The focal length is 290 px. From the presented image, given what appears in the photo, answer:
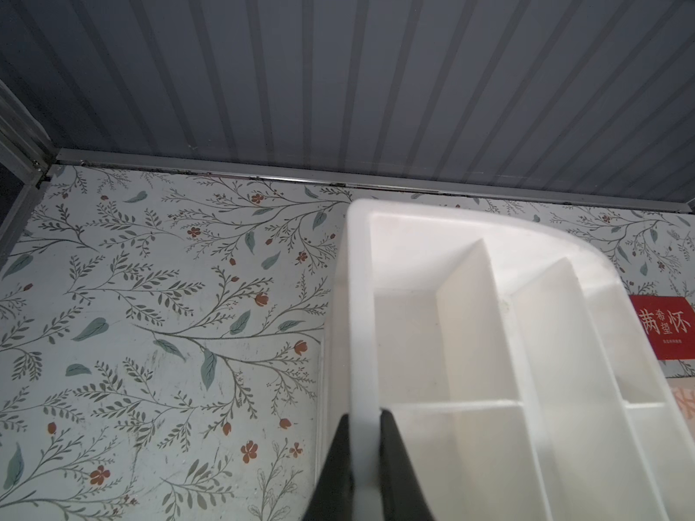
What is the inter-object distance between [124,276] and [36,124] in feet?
0.85

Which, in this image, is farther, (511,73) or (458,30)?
(511,73)

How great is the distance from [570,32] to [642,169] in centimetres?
34.6

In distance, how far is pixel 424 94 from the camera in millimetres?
384

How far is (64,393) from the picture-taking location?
308 mm

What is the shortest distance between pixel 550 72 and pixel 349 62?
10.09 inches

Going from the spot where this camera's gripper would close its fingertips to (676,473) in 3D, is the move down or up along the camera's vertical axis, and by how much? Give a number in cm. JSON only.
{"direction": "down", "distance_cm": 4.6}

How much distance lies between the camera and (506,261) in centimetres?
16.2

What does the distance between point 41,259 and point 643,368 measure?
56.0 centimetres

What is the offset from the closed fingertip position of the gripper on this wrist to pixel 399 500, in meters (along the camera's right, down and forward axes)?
(0.005, -0.003, -0.034)

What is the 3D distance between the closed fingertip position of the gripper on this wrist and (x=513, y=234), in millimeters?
113

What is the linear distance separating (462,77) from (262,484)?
0.49 metres

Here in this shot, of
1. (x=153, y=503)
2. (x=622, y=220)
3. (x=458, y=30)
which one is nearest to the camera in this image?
(x=153, y=503)

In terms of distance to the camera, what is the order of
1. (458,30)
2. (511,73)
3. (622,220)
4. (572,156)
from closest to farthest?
(458,30) → (511,73) → (572,156) → (622,220)

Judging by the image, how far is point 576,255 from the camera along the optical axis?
157 millimetres

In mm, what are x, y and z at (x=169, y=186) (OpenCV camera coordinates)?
(-249, -98, 427)

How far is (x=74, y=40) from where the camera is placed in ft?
1.11

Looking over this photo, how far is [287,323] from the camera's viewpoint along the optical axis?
0.36 meters

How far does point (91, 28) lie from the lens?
0.33 meters

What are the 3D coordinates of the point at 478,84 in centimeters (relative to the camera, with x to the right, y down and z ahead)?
(17.2, -21.6, 37.1)

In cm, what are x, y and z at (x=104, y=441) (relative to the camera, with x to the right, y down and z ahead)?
(-23.0, 16.2, 29.4)

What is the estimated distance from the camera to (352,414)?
3.37 inches

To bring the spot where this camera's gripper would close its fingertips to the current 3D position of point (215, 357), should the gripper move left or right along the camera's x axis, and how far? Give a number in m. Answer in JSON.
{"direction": "left", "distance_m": 0.152}

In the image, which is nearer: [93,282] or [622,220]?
[93,282]

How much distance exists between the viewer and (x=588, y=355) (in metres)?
0.15

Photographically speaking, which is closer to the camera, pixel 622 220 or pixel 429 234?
pixel 429 234

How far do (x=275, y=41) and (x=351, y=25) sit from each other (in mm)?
87
